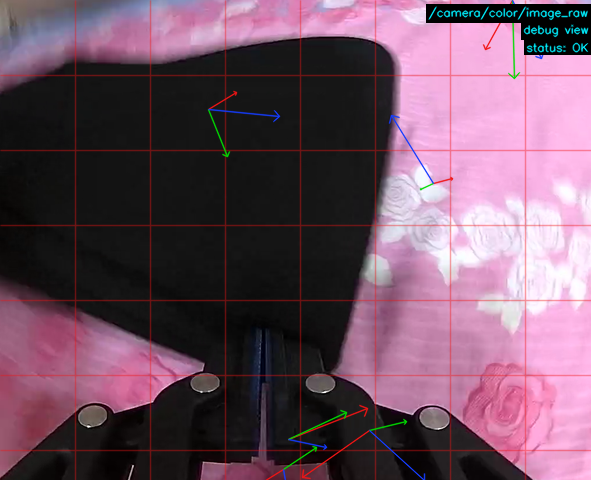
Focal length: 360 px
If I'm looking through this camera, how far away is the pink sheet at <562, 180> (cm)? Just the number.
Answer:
15.9
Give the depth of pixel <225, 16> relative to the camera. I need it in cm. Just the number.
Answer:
33.0
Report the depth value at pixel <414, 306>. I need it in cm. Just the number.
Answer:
14.1
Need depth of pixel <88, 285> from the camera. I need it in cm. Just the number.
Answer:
15.9
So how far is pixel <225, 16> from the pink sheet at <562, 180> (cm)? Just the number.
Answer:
34.8
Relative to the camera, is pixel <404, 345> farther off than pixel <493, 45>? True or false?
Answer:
False.
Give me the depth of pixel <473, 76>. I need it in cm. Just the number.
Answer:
21.5
